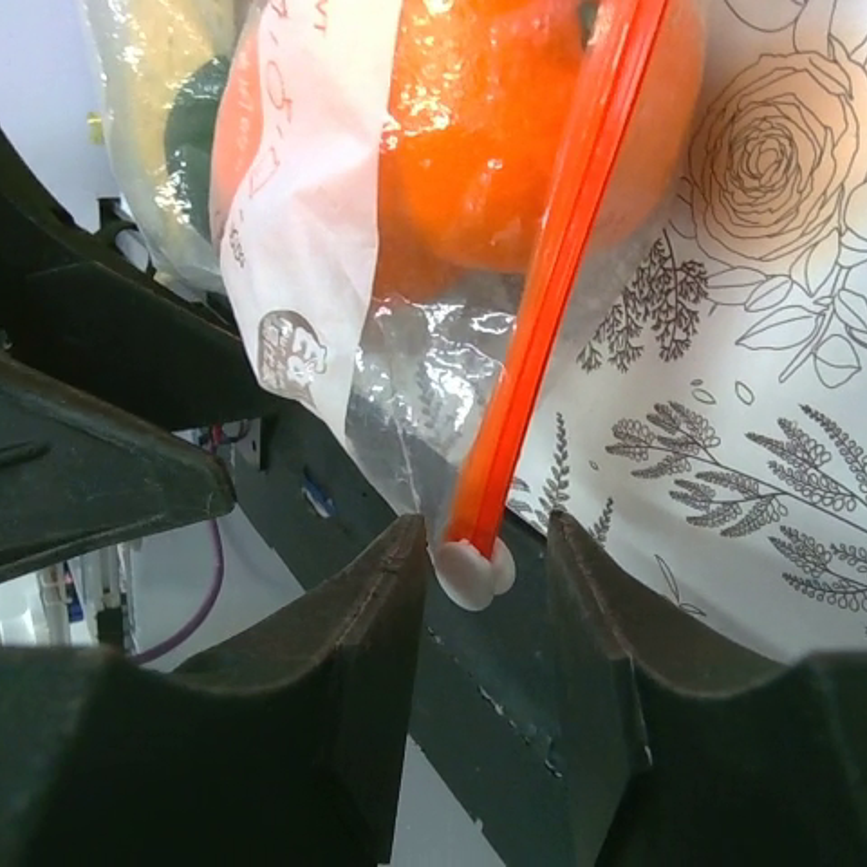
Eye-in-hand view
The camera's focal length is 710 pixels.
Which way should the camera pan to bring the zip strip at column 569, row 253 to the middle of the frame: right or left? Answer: right
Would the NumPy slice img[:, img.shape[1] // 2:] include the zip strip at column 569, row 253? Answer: yes
